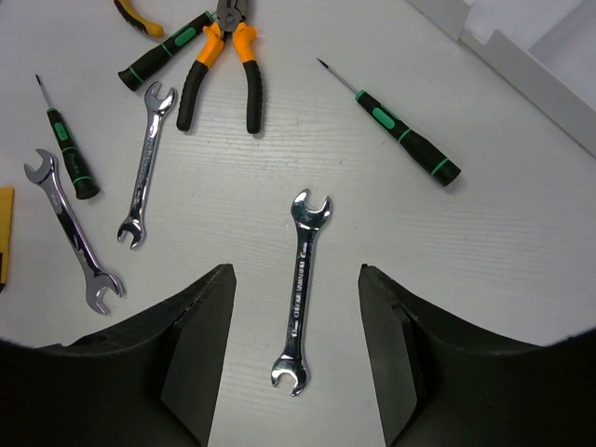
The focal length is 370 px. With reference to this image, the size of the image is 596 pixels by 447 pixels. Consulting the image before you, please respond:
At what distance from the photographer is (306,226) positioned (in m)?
0.287

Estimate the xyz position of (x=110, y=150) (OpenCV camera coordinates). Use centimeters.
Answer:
(-16.9, -6.6, 33.3)

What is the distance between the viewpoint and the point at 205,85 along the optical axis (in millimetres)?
320

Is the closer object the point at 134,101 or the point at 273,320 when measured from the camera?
the point at 273,320

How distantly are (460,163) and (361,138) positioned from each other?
0.247ft

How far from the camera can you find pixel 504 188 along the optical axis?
10.28 inches

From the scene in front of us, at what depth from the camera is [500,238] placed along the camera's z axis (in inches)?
10.17

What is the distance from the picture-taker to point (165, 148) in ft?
1.056

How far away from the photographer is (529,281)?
9.92 inches

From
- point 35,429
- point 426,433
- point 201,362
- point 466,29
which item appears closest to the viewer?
point 35,429

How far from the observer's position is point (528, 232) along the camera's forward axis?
255 millimetres

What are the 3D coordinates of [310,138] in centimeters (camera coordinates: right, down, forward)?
(1.3, -6.7, 29.5)

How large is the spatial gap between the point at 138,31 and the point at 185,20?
0.159 ft

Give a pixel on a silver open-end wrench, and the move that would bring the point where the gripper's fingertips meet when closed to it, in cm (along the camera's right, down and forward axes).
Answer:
(300, 289), offset (0.4, 3.1, 13.3)

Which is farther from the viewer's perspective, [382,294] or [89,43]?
[89,43]

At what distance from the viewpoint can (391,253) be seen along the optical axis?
0.897 ft

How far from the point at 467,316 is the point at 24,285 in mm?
384

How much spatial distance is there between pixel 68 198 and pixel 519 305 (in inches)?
15.12
